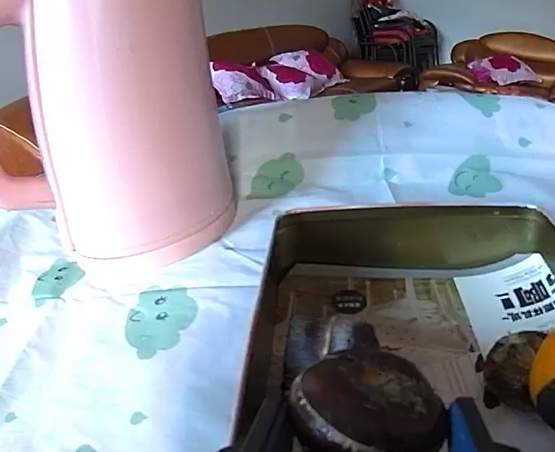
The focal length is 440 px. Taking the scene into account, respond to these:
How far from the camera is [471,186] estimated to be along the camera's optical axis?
35.4cm

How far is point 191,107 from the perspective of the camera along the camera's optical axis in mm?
291

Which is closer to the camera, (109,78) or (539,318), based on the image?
(539,318)

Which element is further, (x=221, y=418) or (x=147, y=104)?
(x=147, y=104)

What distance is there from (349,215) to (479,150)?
0.224m

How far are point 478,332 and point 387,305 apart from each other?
5.1cm

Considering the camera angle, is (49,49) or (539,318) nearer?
(539,318)

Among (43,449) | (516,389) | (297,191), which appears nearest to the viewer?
(516,389)

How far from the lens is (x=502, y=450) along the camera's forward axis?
0.253ft

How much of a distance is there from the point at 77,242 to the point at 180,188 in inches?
3.44

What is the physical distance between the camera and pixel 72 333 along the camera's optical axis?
24.0 centimetres

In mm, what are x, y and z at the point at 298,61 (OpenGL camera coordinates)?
(103, 1158, -2936)

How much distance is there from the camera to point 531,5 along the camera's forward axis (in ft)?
10.720

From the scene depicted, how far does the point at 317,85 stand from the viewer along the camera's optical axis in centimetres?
280.7

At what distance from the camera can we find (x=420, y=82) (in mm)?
3312

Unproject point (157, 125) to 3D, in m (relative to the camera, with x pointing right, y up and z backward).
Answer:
(-0.080, 0.066, -0.274)

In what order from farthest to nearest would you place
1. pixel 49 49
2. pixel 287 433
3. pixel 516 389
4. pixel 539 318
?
1. pixel 49 49
2. pixel 539 318
3. pixel 516 389
4. pixel 287 433

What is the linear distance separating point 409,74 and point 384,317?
3.633 metres

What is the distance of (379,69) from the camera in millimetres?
3361

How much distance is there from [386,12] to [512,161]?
13.298ft

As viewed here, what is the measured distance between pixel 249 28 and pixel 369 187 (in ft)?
9.973

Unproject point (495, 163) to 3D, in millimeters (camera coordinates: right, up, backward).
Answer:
(201, 65, -374)

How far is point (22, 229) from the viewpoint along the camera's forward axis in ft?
1.146
